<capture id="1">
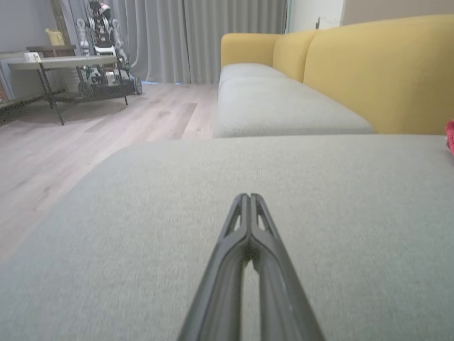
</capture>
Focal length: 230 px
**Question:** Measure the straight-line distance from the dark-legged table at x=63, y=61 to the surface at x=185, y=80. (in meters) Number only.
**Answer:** 2.15

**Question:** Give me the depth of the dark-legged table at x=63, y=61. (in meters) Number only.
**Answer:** 1.79

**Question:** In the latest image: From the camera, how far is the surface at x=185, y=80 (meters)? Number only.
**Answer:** 3.78

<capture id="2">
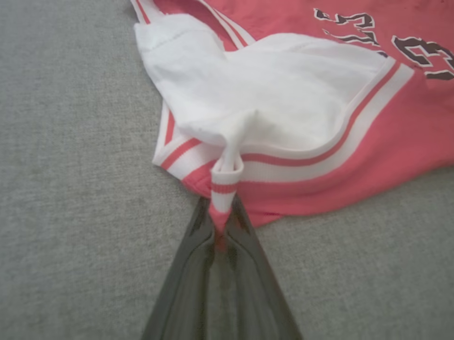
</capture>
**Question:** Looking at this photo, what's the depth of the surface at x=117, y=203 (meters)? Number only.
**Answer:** 0.09

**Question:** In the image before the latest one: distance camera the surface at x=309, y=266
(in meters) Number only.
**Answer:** 0.23

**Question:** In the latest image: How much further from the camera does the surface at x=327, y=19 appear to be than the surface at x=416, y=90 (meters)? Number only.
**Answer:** 0.06

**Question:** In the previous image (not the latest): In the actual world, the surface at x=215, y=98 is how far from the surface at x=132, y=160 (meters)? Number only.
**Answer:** 2.40

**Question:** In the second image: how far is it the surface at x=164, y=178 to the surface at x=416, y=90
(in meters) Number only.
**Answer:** 0.15

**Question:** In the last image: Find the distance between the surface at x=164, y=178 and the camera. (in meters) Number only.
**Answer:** 0.10

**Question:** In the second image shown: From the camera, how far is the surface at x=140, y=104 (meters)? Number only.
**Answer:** 0.12

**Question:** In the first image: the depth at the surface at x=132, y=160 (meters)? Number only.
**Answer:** 0.47

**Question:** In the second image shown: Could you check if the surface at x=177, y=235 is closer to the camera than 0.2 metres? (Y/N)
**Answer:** Y

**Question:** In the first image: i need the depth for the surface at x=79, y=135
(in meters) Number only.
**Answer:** 1.69

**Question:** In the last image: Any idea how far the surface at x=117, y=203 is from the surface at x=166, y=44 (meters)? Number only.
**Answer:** 0.09

